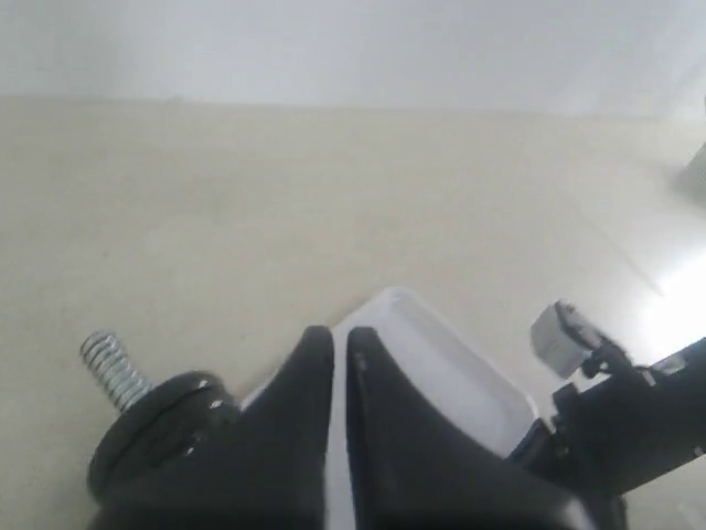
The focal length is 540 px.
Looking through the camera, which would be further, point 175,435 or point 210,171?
point 210,171

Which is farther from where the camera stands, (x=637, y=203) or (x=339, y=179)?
(x=637, y=203)

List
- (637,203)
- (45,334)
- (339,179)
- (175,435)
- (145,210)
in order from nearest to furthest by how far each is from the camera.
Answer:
1. (175,435)
2. (45,334)
3. (145,210)
4. (339,179)
5. (637,203)

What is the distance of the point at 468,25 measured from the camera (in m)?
0.813

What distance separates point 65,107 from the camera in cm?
60.4

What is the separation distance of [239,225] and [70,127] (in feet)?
0.690

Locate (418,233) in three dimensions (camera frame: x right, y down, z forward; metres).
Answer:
(0.085, -0.009, 0.679)

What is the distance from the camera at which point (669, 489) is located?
0.512 metres

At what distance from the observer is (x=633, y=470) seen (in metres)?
0.314

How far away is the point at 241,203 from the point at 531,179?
0.527 m

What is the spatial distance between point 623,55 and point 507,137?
287 millimetres

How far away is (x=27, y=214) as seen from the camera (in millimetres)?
481

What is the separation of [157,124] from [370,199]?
0.271 meters

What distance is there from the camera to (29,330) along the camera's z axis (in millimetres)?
404

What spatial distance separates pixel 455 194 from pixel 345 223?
21.6 cm

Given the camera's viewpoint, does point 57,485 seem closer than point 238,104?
Yes

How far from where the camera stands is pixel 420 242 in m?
0.667

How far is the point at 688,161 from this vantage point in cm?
127.8

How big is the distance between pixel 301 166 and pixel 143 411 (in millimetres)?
437

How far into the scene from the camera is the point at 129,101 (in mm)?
653

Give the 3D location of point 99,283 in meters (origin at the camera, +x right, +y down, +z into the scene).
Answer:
(-0.210, 0.036, 0.457)

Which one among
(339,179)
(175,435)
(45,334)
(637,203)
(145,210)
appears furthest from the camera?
(637,203)

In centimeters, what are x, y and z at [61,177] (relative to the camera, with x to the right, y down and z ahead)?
(-27.9, -6.1, 52.7)
